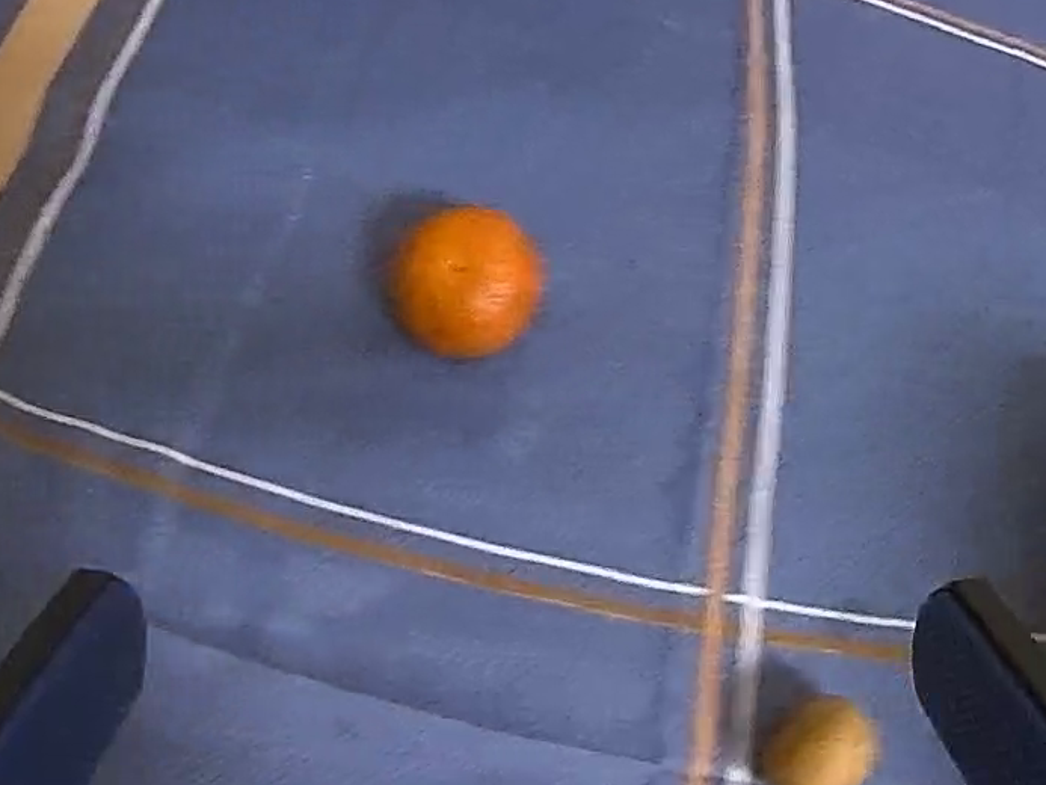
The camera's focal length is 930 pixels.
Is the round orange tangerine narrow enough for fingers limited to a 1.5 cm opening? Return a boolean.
False
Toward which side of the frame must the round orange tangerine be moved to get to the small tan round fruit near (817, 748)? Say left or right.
Right
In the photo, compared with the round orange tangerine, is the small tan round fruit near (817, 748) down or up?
Down
